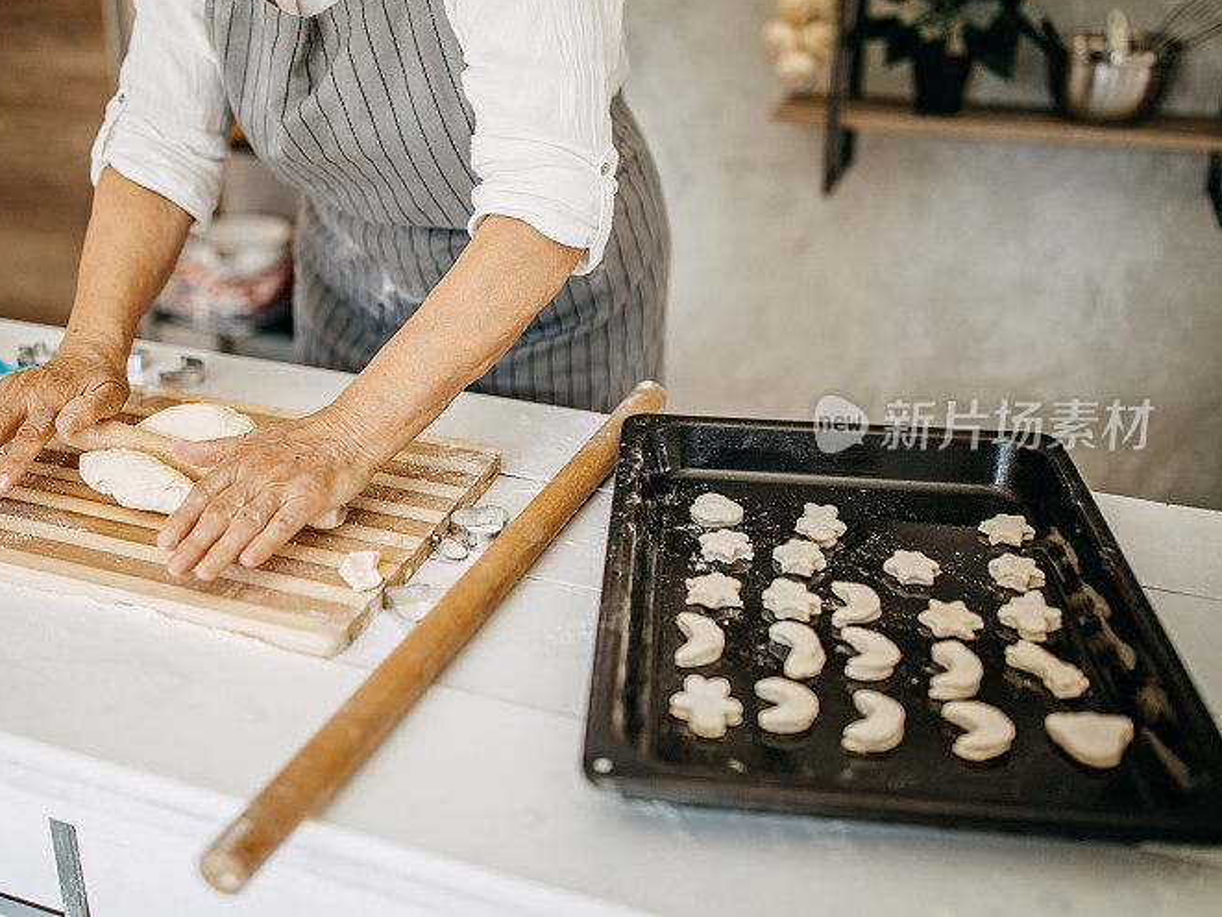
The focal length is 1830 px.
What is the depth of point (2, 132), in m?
3.95
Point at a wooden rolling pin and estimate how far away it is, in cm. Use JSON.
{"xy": [413, 660], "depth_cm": 159.6}
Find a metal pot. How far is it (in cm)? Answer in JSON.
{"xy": [1110, 76], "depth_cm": 280.7}
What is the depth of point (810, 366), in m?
3.50
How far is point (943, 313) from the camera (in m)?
3.34
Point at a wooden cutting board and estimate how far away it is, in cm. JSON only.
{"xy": [135, 568], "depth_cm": 173.3}
